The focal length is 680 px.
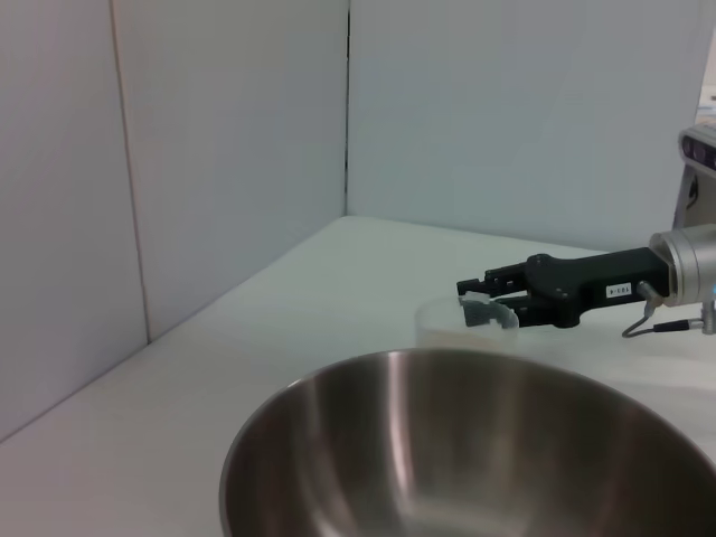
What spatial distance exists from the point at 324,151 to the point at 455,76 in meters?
0.175

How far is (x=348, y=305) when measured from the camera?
2.155 feet

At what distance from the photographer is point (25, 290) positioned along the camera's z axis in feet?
1.481

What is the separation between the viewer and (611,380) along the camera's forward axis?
538 mm

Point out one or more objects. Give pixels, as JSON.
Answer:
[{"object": "cup", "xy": [465, 327]}]

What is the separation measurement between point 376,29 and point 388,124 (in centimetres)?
11.1

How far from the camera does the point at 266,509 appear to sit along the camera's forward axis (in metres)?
0.326

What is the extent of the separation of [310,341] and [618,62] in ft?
1.459

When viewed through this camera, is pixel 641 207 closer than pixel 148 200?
No

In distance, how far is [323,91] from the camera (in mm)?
784

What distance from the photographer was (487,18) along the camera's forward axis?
0.756m

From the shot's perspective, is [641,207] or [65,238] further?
[641,207]

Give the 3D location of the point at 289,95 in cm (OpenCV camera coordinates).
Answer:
(-6.4, -18.3, 71.2)

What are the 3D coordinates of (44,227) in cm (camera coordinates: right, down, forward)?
(-20.2, -2.9, 45.5)

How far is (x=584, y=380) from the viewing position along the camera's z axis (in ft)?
1.248

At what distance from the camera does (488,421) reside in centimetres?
40.4

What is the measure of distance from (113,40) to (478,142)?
460 millimetres

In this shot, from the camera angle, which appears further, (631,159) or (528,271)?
(631,159)
